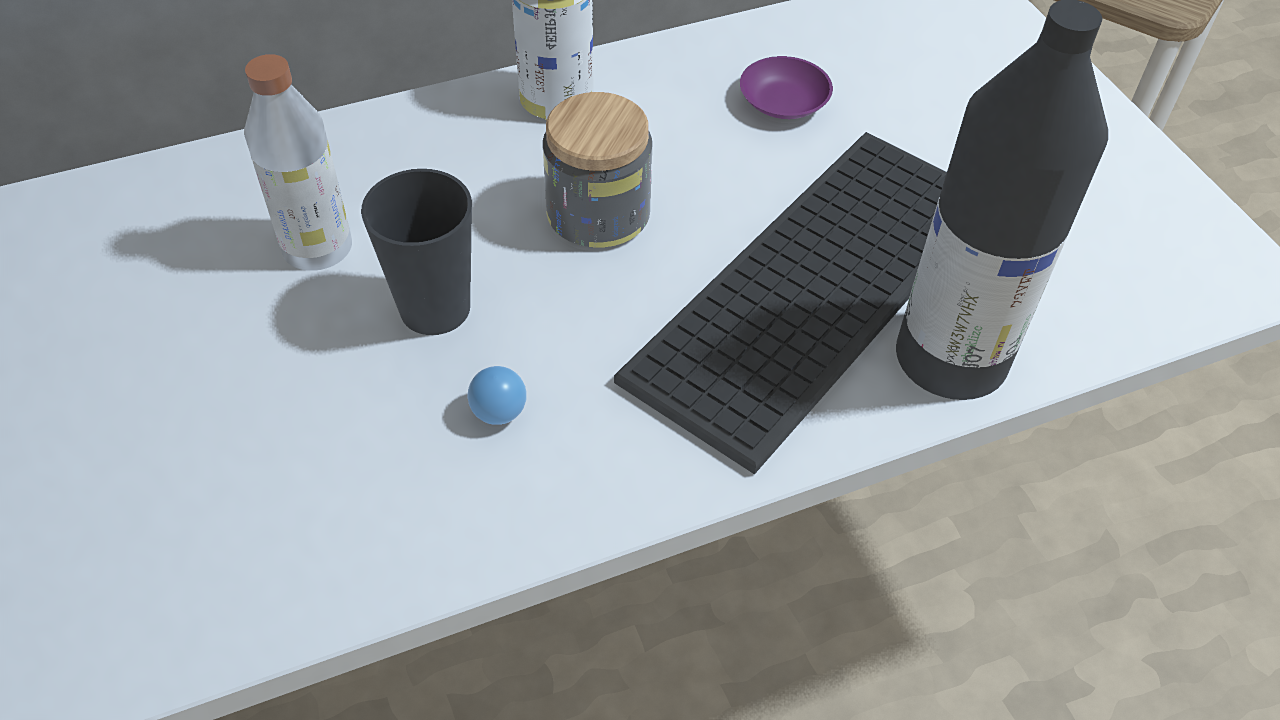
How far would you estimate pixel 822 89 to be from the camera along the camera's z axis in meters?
1.095

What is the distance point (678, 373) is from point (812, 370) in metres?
0.101

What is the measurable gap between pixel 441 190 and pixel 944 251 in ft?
1.209

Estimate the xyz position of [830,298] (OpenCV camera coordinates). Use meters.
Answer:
(0.150, -0.049, 0.928)

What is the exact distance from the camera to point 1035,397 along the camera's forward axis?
892 mm

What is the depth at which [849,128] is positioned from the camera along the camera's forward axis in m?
1.081

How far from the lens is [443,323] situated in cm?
90.9

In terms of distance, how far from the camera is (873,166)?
1.025 meters

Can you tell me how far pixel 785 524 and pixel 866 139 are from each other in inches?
24.91

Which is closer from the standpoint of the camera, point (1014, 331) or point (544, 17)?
point (1014, 331)

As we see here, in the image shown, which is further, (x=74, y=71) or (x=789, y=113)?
(x=74, y=71)

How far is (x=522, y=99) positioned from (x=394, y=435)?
0.371 m

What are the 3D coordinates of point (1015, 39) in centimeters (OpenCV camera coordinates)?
(37.3, -31.8, 116.9)

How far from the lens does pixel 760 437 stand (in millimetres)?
844

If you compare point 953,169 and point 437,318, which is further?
point 437,318

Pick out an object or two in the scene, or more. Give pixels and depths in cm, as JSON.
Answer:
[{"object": "bottle", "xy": [295, 168], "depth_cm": 87.5}, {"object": "keyboard", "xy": [793, 305], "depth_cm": 92.3}]

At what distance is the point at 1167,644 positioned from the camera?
143.7cm

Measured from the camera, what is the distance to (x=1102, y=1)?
4.886 ft
